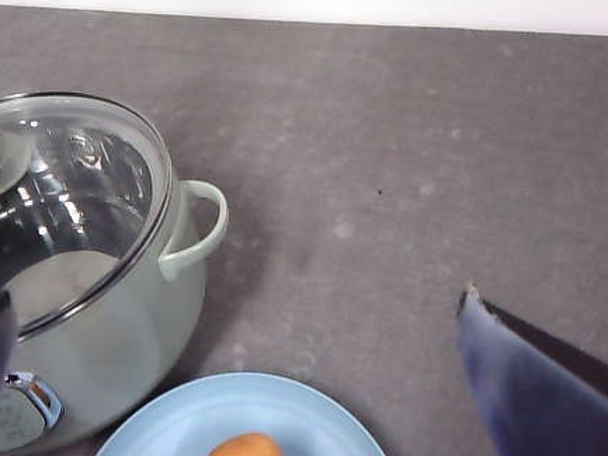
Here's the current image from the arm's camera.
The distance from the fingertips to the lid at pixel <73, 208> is 421 millimetres.
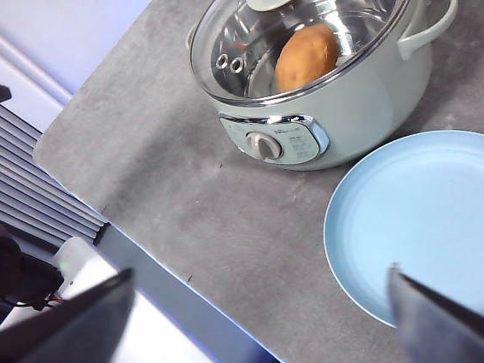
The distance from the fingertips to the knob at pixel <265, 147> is 273 millimetres.
